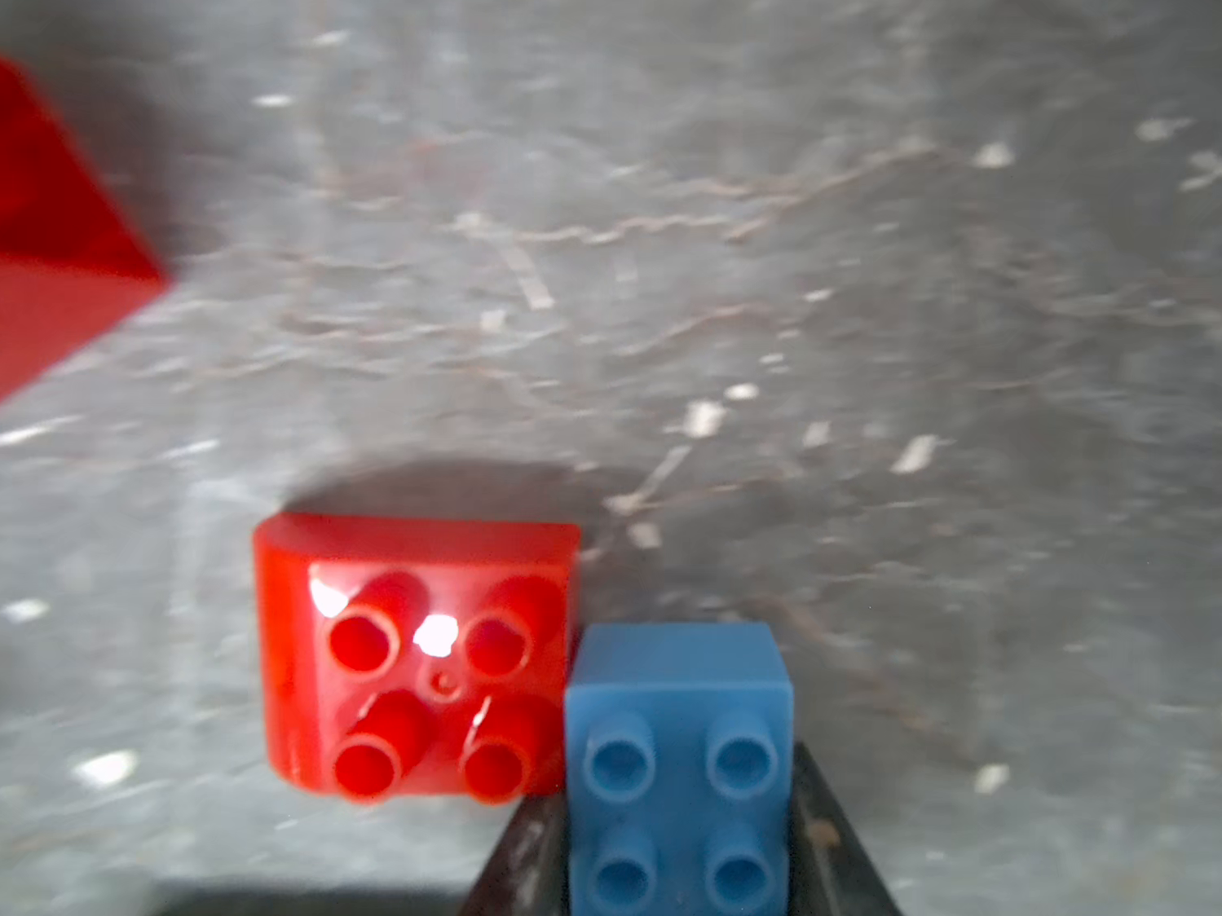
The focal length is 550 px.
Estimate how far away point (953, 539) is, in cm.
9.6
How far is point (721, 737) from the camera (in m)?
0.071
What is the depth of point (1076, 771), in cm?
10.7
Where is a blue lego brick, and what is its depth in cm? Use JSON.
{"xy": [681, 692], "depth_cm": 7.3}
